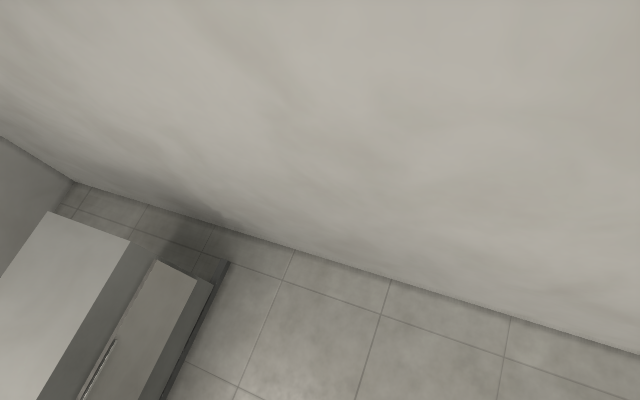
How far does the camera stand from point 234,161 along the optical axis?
1341mm

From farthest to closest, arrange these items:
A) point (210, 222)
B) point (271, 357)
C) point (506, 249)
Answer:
point (210, 222), point (271, 357), point (506, 249)

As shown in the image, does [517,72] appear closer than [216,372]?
Yes

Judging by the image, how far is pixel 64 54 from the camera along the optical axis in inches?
42.69

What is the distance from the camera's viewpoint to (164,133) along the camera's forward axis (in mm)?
1348

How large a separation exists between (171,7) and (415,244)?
1.101 meters

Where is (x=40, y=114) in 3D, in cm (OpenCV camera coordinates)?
(-128.3, -39.3, 169.7)

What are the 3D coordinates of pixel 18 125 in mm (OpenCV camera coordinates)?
(-1652, -408, 2026)

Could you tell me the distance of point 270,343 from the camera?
202.1 centimetres

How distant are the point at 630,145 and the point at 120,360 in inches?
75.40

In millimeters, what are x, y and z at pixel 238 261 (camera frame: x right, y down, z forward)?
(-506, 382, 2296)

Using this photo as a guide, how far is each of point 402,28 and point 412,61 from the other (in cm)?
6.7

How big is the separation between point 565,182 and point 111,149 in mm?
1834

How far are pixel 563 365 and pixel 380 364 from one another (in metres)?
0.821

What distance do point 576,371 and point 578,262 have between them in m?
0.920

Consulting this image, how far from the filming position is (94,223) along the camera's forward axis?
271.4cm

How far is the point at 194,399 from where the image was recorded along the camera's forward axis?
1.980 metres

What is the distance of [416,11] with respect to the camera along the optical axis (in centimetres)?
55.0

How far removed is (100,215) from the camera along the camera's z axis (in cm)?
273.6

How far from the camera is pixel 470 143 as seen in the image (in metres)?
0.773

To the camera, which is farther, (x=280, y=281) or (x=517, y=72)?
(x=280, y=281)

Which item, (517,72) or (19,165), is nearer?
(517,72)

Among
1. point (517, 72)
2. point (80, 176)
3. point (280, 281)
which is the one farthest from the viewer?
point (80, 176)
